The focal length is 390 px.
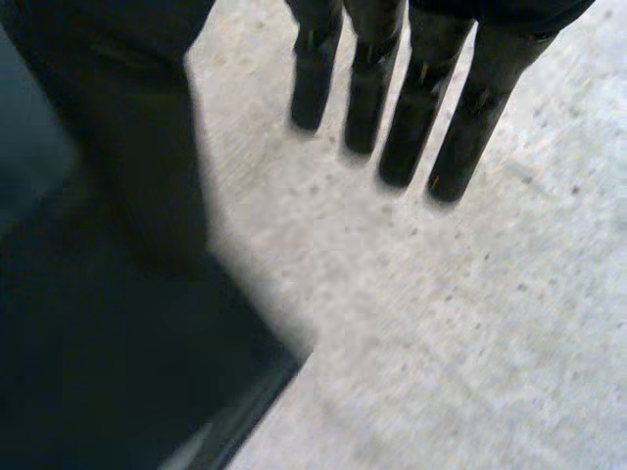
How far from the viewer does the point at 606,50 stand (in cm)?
54.6

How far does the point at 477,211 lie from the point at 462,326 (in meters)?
0.155

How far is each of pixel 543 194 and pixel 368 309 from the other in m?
0.283

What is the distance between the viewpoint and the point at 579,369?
18.82 inches

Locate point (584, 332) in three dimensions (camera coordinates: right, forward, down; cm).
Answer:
(34.8, 48.5, 12.8)

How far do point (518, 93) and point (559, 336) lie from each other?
0.335m

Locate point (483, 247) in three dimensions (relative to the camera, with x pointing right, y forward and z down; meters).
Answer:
(0.230, 0.511, 0.021)

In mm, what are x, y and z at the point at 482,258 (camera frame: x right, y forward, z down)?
(228, 509, 35)

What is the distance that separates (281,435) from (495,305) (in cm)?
32.1

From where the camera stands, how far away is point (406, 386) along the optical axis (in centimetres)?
49.0

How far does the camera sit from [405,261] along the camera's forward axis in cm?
51.5

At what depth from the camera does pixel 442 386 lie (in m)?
0.487

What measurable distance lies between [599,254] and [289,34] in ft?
1.742

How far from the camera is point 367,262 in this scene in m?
0.519

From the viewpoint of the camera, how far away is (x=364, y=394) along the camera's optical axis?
1.614 ft

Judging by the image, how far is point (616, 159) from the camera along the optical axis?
0.518 m

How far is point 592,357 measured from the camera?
47.9 centimetres

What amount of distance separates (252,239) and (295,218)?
66mm
